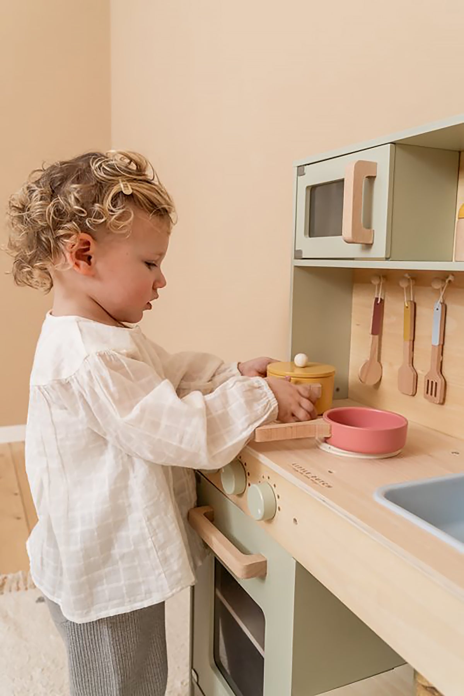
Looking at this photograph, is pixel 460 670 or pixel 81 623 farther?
pixel 81 623

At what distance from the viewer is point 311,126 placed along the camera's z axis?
4.54ft

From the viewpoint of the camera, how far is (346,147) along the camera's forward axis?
3.25 ft

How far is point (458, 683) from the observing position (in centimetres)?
50

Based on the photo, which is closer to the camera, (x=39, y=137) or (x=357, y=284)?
(x=357, y=284)

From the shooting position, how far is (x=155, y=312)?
8.16 feet

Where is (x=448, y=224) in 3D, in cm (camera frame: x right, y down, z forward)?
(34, -20, 98)

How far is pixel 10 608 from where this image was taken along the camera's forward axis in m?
1.62

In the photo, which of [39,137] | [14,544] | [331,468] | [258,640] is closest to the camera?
[331,468]

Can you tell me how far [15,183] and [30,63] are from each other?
0.50 meters

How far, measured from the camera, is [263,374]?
113 cm

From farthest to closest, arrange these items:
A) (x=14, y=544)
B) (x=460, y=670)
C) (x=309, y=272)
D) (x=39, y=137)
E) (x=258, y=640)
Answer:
(x=39, y=137) → (x=14, y=544) → (x=309, y=272) → (x=258, y=640) → (x=460, y=670)

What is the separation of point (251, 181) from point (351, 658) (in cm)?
117

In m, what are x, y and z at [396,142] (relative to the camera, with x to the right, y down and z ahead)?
(0.24, -0.30, 0.90)

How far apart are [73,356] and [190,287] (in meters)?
1.23

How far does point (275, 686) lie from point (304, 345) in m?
0.57

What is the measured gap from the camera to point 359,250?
38.6 inches

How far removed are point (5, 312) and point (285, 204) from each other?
1.63 m

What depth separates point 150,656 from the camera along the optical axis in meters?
1.01

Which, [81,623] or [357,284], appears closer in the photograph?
[81,623]

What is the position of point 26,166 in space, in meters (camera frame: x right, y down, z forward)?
(-0.88, -0.77, 2.62)

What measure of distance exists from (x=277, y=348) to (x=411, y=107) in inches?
26.2

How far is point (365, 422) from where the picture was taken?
97 centimetres
